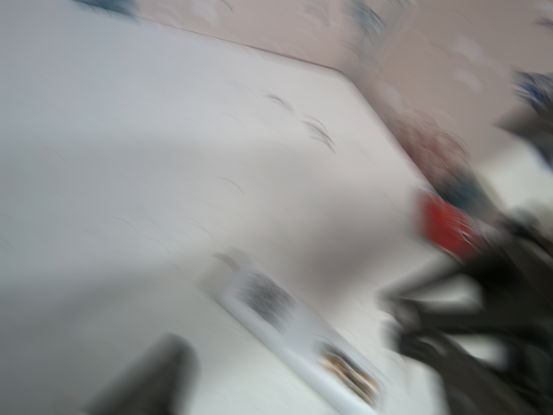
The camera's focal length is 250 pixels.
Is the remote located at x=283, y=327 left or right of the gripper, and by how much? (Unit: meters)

left: 0.022

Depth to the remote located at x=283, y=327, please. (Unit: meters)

0.219

